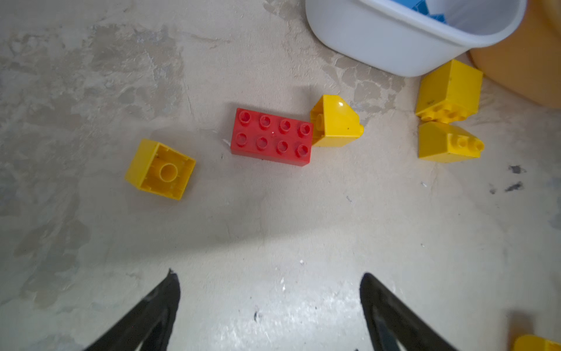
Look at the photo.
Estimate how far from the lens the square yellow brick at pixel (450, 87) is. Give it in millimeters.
Close to 167 millimeters.
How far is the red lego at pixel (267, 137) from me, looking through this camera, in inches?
Looks like 6.1 inches.
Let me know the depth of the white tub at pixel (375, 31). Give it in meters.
The camera is 0.149 meters from the white tub at pixel (375, 31).
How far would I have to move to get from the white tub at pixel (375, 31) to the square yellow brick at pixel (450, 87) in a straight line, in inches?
Straight line: 3.3 inches.
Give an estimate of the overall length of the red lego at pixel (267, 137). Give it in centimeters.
It measures roughly 6.2 centimeters.
